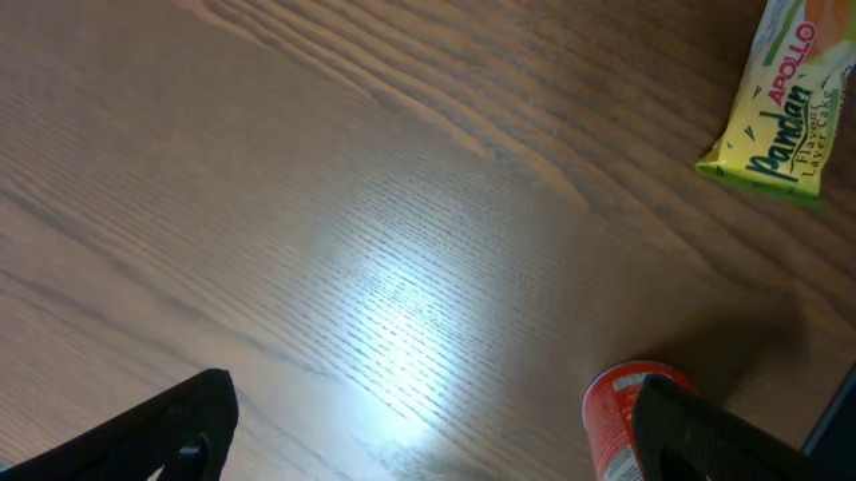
The in-plane displacement between the gripper axis and the yellow snack packet amounts to 0.158 m right and 0.020 m up.
The yellow snack packet sits 0.201 m from the camera.
Along the tool axis, the can sits beyond the tool tip by 0.109 m.
Relative to the end effector, the can falls on the right.
